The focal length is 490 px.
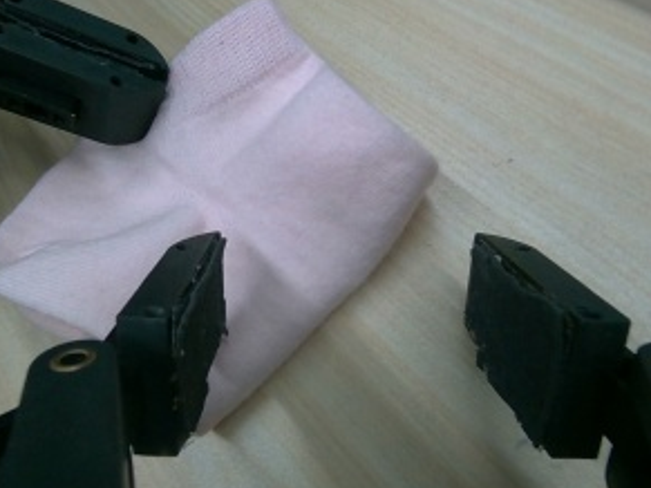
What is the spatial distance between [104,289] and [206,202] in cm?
2.8

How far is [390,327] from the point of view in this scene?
0.377 feet

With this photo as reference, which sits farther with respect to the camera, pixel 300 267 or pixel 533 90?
pixel 533 90

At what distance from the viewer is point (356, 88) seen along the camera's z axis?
14.4 cm

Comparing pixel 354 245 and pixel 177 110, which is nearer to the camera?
pixel 354 245

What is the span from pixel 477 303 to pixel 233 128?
0.210 feet

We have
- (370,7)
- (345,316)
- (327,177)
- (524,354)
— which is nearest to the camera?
(524,354)

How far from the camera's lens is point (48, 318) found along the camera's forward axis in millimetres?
99

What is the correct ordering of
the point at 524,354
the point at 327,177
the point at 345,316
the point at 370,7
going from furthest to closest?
the point at 370,7 > the point at 345,316 > the point at 327,177 > the point at 524,354

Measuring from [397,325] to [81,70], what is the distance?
9.6cm

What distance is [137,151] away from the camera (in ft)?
0.394

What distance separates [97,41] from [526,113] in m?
0.111

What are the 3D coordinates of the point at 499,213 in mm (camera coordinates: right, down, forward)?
(42, -7, 121)

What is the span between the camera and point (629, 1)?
0.137 metres

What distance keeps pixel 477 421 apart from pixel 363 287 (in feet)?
0.127

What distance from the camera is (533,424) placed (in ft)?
0.233

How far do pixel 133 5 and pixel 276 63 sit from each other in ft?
0.357

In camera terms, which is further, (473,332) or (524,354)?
(473,332)

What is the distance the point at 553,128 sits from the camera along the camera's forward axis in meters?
0.127

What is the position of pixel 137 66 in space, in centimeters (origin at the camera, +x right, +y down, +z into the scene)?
(-4.8, -4.5, 12.1)

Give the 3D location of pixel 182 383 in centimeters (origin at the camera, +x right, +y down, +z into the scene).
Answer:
(-1.9, 1.9, 6.4)

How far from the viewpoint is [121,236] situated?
0.342 ft

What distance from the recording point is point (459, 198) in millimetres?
124
